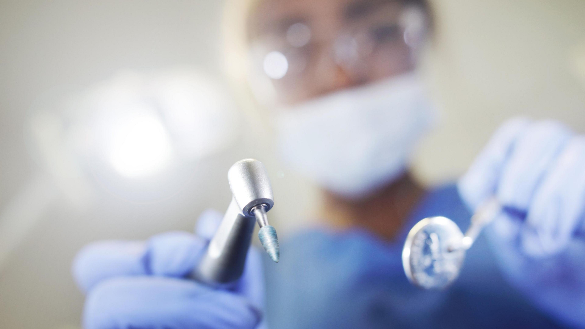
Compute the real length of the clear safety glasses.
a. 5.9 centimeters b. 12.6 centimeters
b. 12.6 centimeters
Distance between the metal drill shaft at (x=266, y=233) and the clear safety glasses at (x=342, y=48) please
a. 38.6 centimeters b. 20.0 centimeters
b. 20.0 centimeters
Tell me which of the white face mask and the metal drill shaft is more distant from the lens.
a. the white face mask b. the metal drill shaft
a. the white face mask
